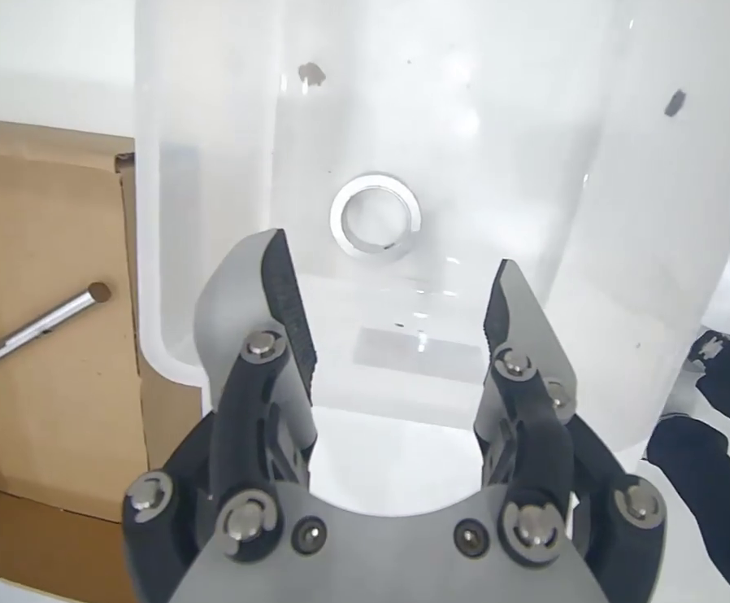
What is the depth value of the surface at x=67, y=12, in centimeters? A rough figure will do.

19 centimeters

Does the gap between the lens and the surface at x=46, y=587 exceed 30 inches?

No

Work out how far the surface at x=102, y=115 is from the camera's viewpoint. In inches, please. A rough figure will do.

8 inches

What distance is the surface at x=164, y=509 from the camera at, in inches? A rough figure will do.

3 inches

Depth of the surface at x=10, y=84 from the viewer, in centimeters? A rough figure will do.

21 centimeters

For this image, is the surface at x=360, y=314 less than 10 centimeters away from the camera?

No

